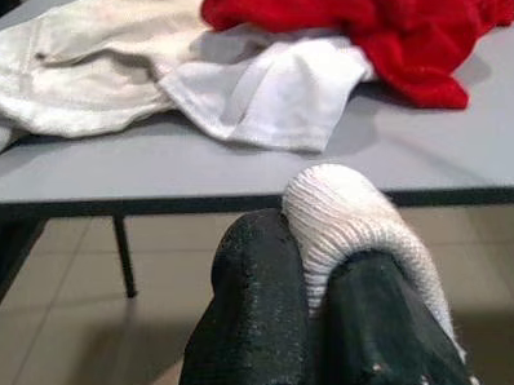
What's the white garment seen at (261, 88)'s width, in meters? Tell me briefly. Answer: Just about 0.151 m.
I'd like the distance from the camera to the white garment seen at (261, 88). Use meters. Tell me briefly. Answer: 0.397 m or so.
